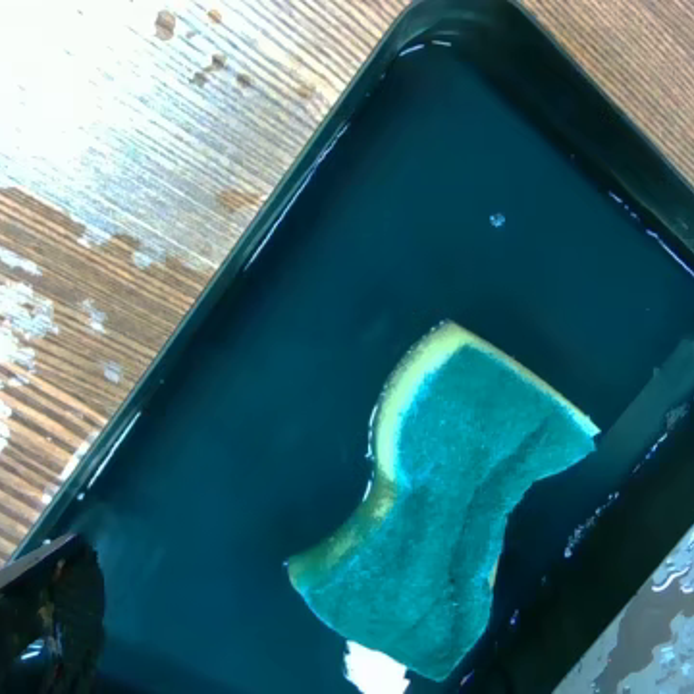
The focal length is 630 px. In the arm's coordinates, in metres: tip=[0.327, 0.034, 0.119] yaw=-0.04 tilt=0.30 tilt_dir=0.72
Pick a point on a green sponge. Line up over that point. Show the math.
Green sponge: pixel (479, 430)
Going straight down, the gripper lands at: (330, 354)
Offset right in the picture ≈ 0.046 m
Offset up in the picture ≈ -0.021 m
Picture right, in the arm's axes = (cos(yaw), sin(yaw)) = (cos(-0.04), sin(-0.04)) = (0.999, -0.040)
Picture up, in the arm's axes = (-sin(yaw), cos(yaw)) = (0.040, 0.999)
Move = offset right × picture right + offset up × picture up = 0.046 × (0.999, -0.040) + (-0.021) × (0.040, 0.999) = (0.045, -0.023) m
New position = tip + move = (0.327, 0.034) + (0.045, -0.023) = (0.372, 0.011) m
Length of the move = √(0.045² + (-0.023)²) = 0.051 m
Lined up before moving (within 0.02 m)? 0.051 ≥ 0.02, so no
